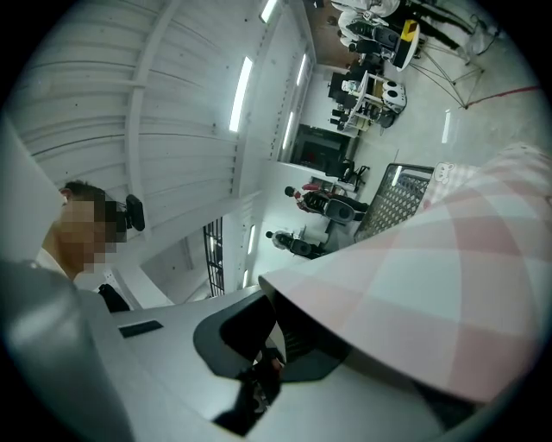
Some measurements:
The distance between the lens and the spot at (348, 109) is 252cm.
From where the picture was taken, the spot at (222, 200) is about 264cm away.
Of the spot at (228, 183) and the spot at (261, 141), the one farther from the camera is the spot at (261, 141).
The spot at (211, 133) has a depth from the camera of 173cm.
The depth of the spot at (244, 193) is 333cm.
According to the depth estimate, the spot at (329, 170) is 347cm from the camera.
